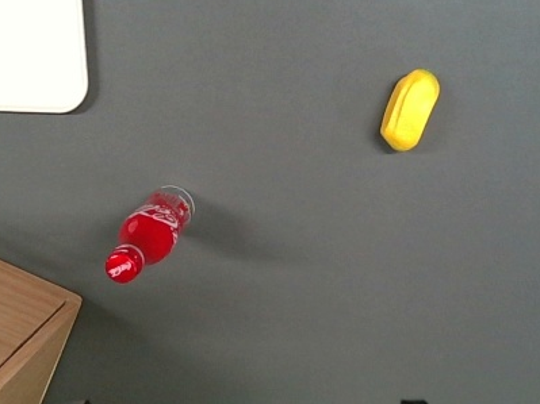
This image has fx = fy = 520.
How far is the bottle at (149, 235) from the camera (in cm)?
49.2
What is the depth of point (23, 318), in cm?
55.3
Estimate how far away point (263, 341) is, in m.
0.65
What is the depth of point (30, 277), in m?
0.62
